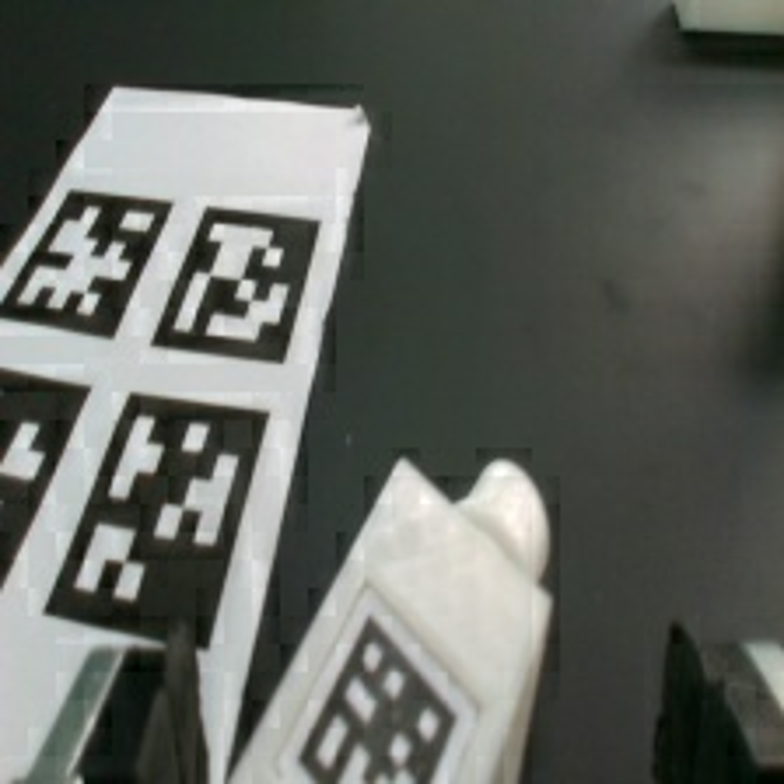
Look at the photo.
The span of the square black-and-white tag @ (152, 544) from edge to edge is 46 millimetres.
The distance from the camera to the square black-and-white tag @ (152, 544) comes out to 156 millimetres.
